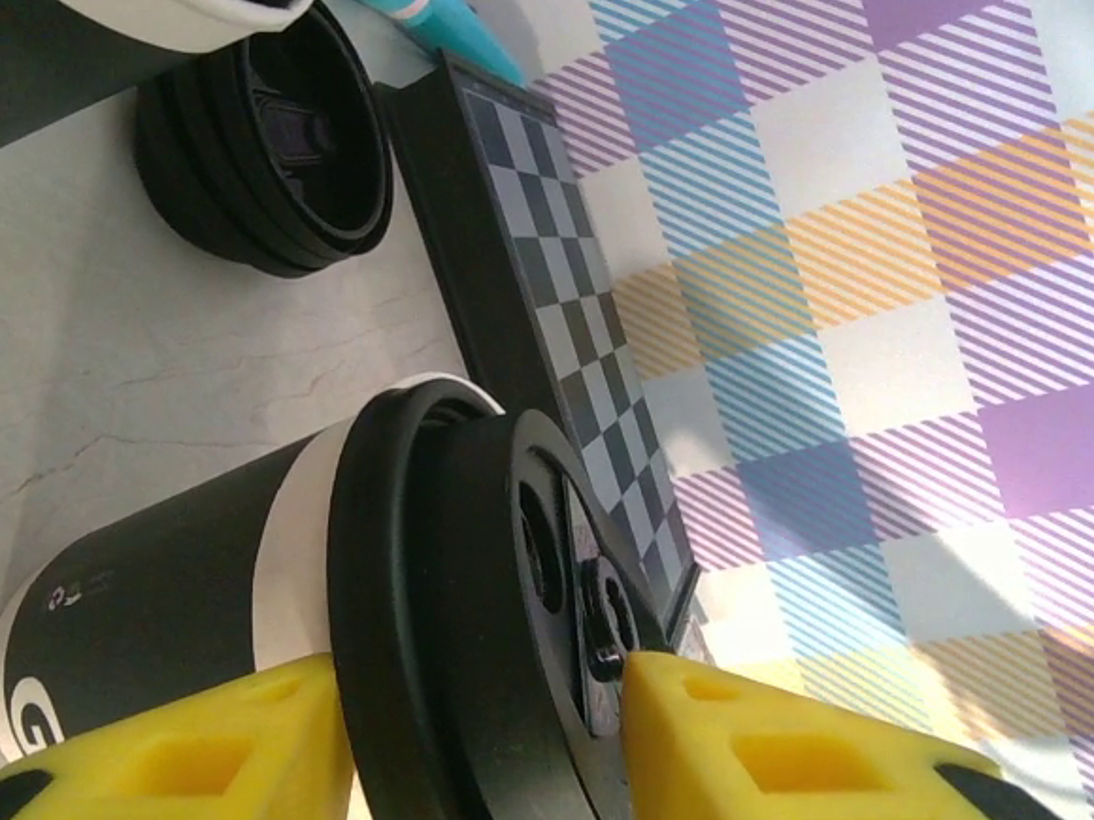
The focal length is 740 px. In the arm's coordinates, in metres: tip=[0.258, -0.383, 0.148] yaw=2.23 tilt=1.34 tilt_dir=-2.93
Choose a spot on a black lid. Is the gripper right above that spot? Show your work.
Black lid: pixel (459, 602)
Where the gripper would land: (489, 693)
Gap right in the image ~ -0.010 m
Gap up in the image ~ 0.008 m
Image right, in the arm's axes = (cos(yaw), sin(yaw)) = (cos(2.23), sin(2.23)) = (-0.612, 0.790)
Image up, in the arm's axes = (-sin(yaw), cos(yaw)) = (-0.790, -0.612)
Move = gap right * image right + gap up * image up = -0.010 * (-0.612, 0.790) + 0.008 * (-0.790, -0.612) = (0.000, -0.013) m
Target = tip + move = (0.258, -0.383) + (0.000, -0.013) = (0.258, -0.396) m
Length of the move = sqrt(0.000**2 + (-0.013)**2) = 0.013 m
Lined up (within 0.02 m)? 0.013 < 0.02, so yes
